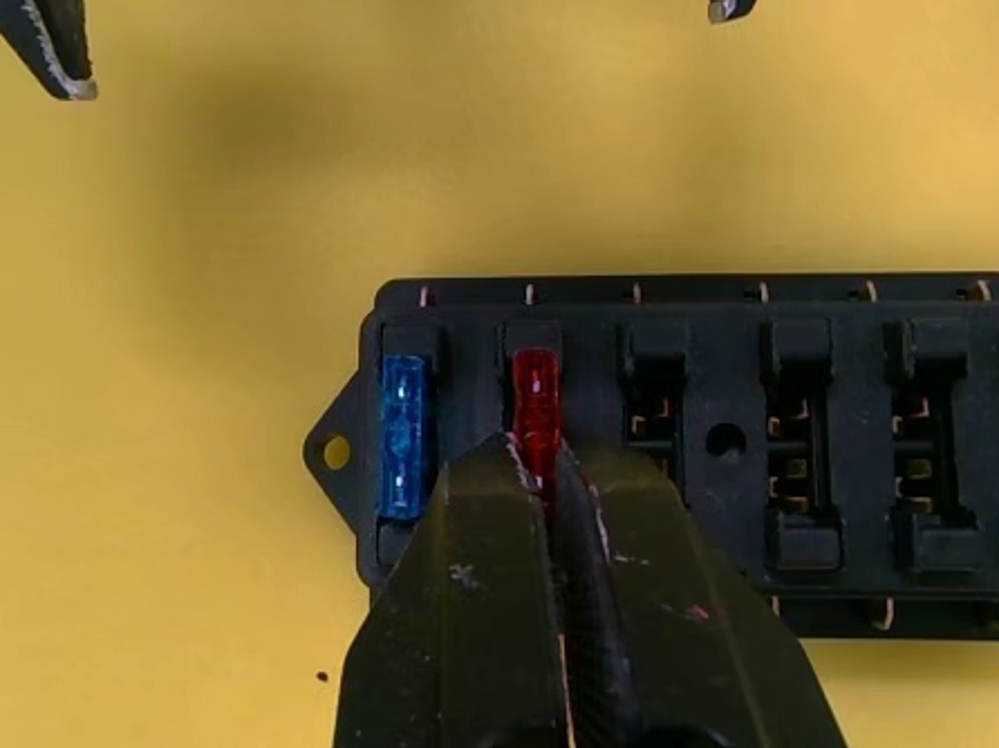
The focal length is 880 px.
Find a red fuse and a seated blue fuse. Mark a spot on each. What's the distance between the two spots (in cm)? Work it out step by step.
Red fuse: pixel (534, 384), depth ≈ 10.8 cm
Seated blue fuse: pixel (404, 437), depth ≈ 11.1 cm
Gap across the image ≈ 1.7 cm
Depth gap = 11.1 − 10.8 = 0.3 cm
Distance = √(gap across the image² + depth gap²) = √(1.7² + 0.3²) = 1.7 cm
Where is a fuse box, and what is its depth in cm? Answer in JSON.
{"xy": [729, 437], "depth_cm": 10.8}
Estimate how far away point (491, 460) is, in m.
0.092
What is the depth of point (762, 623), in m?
0.065
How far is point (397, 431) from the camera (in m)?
0.111
